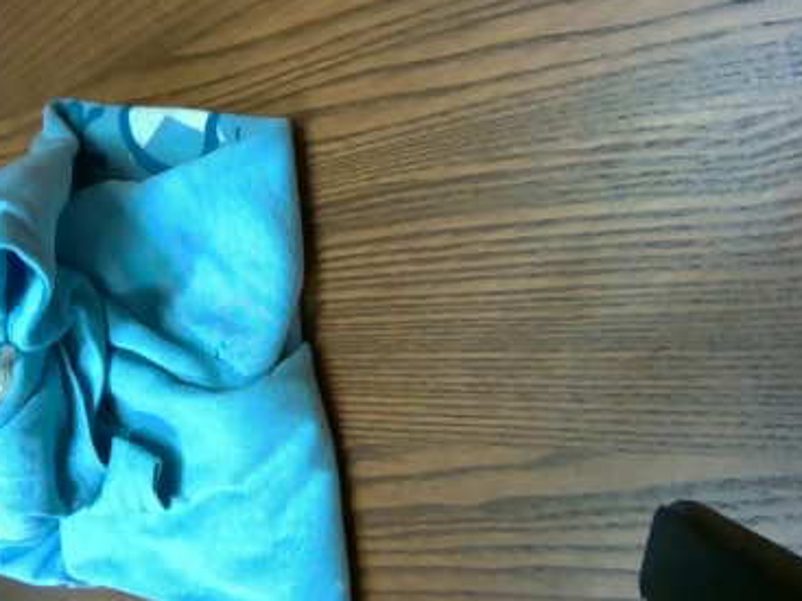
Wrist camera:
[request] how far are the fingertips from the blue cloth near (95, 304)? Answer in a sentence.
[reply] The Euclidean distance from the gripper fingertips to the blue cloth is 0.206 meters.
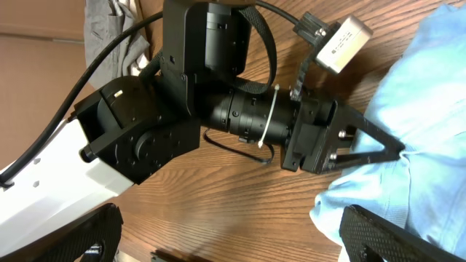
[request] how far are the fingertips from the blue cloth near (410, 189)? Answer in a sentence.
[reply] The Euclidean distance from the gripper fingertips to the blue cloth is 0.179 meters.
